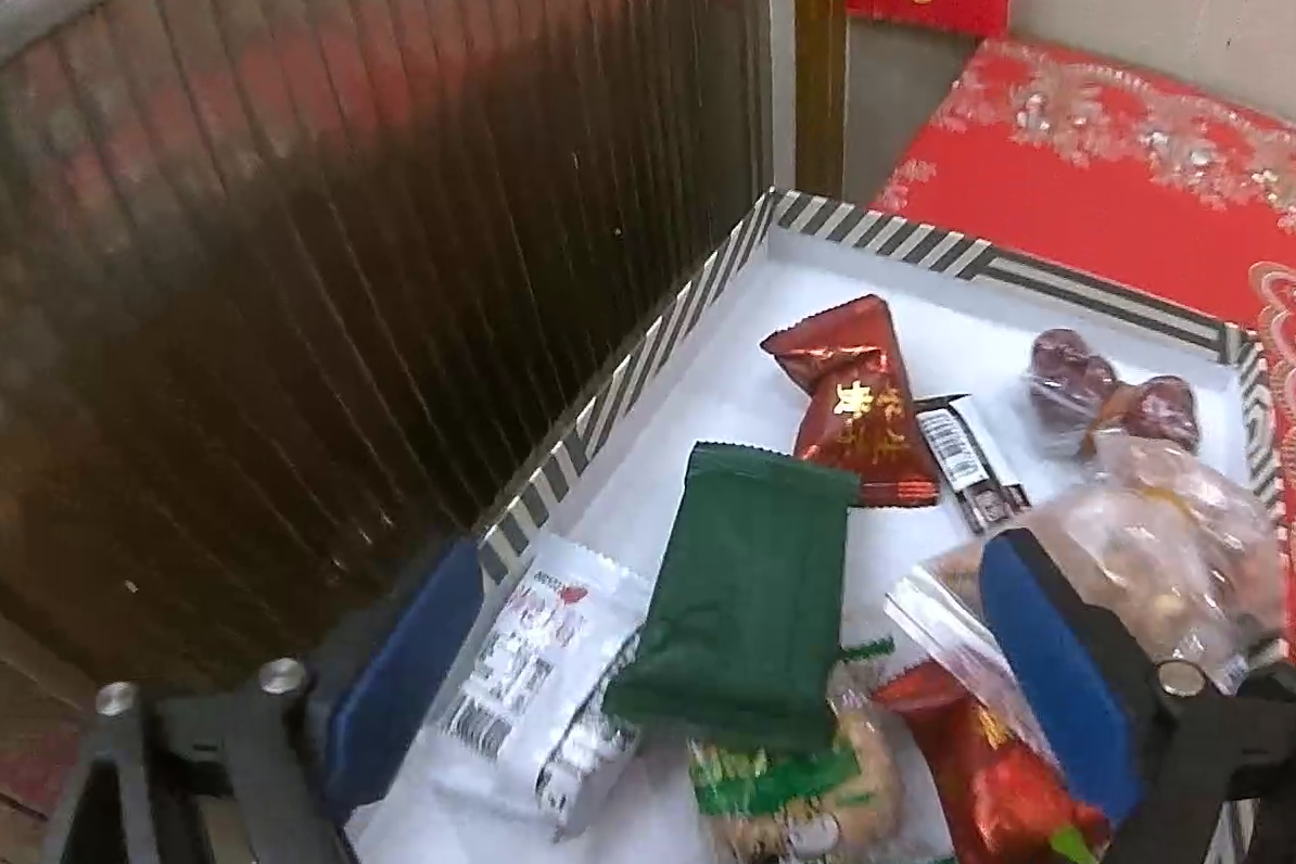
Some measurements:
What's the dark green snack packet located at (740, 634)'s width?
Approximately 1.9 in.
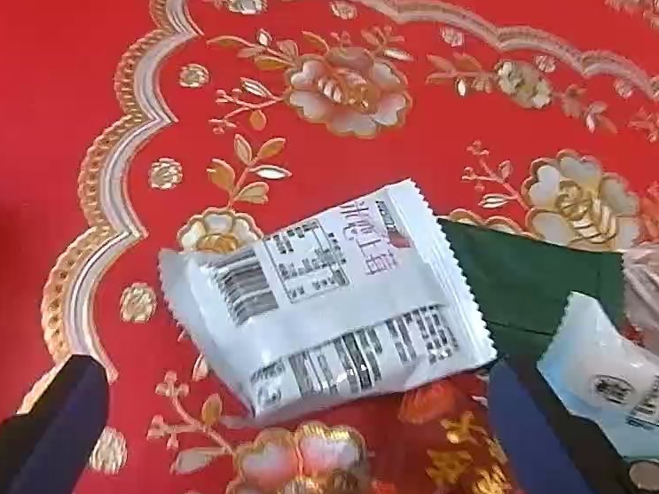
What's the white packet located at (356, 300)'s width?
Approximately 2.1 in.
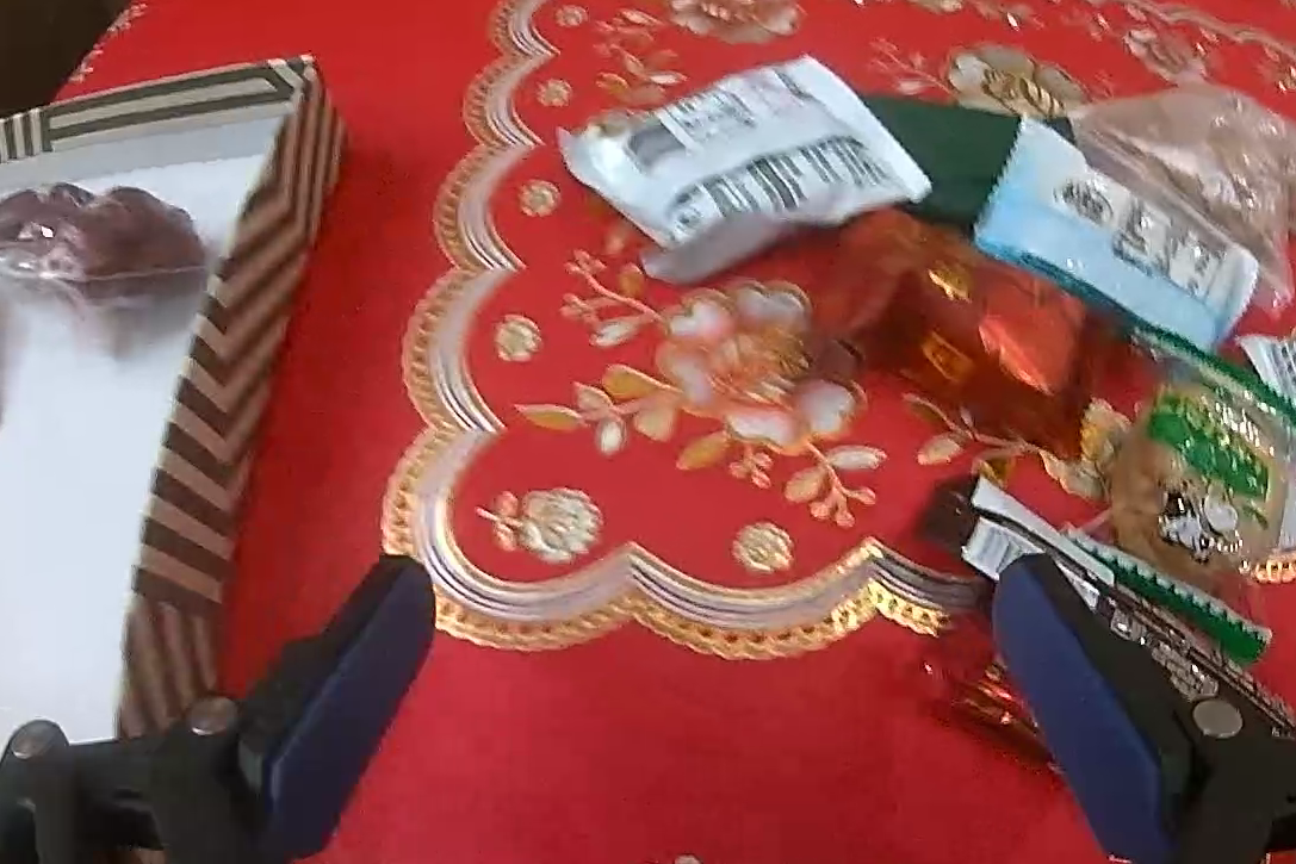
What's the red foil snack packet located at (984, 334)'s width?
Approximately 1.4 in.
